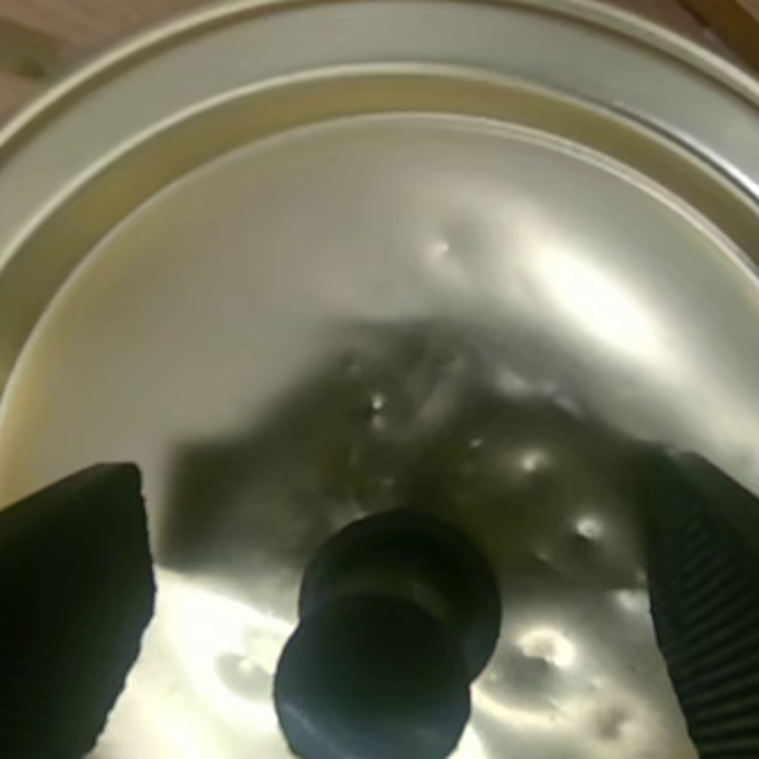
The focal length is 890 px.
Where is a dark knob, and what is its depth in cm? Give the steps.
Pixel: (387, 651)
Edges: (300, 624), (474, 674)
Apparent size = √((474 − 300)² + (674 − 624)²) = 181 px
Physical size ≈ 2.1 cm
Distance = focal length × physical size ÷ apparent size = 890 × 2.1 ÷ 181 = 10.3 cm
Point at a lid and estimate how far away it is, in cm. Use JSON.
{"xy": [342, 248], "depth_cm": 12.5}
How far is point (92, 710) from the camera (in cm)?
10.3
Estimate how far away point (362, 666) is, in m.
0.095
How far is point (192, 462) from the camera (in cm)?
12.9
